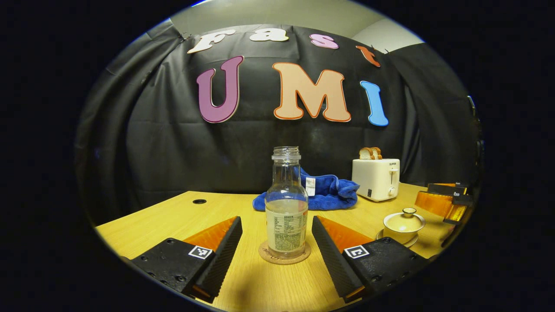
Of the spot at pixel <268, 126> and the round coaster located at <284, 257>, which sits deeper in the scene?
the spot at pixel <268, 126>
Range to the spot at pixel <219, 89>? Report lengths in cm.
49.1 cm
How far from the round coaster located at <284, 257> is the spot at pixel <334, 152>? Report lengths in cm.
49.0 cm
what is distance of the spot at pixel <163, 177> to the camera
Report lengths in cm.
51.5 cm
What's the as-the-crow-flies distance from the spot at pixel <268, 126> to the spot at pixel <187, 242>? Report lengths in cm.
50.1 cm
